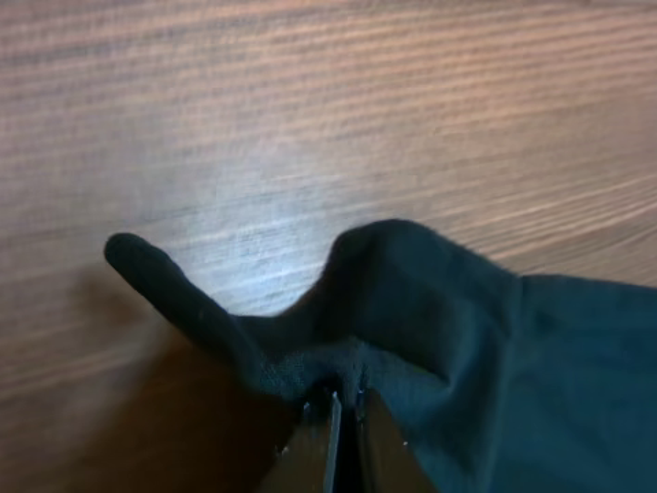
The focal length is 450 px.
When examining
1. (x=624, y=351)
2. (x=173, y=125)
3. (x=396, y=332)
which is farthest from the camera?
(x=624, y=351)

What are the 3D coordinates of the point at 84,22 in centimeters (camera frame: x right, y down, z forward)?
(-10.5, -9.6, 19.4)

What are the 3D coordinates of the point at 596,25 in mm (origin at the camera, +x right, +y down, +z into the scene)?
(193, -160, 309)

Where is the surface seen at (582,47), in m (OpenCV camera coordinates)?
(0.178, -0.139, 0.301)

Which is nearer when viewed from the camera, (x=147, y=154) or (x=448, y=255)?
(x=147, y=154)

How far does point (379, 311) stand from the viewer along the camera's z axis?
0.22m

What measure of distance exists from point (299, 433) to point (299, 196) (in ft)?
0.51

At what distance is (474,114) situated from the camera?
25.9 cm

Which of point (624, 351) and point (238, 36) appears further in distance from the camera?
point (624, 351)

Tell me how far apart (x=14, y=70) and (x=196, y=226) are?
0.09 m

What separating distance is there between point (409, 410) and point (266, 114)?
16.1cm

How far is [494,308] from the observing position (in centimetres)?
24.6

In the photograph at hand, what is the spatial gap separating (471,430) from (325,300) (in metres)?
0.10

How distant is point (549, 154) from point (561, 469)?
18.8 centimetres

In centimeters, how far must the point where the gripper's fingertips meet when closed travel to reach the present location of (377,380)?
11.7

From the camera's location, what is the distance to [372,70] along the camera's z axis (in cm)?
24.0

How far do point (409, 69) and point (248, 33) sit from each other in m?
0.09

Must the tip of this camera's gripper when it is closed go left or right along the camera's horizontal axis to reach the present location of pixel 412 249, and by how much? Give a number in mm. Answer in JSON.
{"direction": "right", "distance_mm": 40}

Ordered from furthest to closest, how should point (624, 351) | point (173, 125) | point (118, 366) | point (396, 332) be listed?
point (624, 351), point (396, 332), point (173, 125), point (118, 366)

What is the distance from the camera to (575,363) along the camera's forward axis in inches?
10.36

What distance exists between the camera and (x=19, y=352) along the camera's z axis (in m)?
0.17

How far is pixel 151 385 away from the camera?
18.3 cm

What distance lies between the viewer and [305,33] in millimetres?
229

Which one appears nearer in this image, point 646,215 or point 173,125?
point 173,125

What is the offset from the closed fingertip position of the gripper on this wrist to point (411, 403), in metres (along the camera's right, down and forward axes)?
(0.037, 0.044, 0.123)

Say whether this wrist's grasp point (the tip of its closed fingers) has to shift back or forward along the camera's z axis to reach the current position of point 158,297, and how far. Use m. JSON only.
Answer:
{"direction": "forward", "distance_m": 0.086}

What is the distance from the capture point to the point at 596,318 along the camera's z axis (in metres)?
0.27
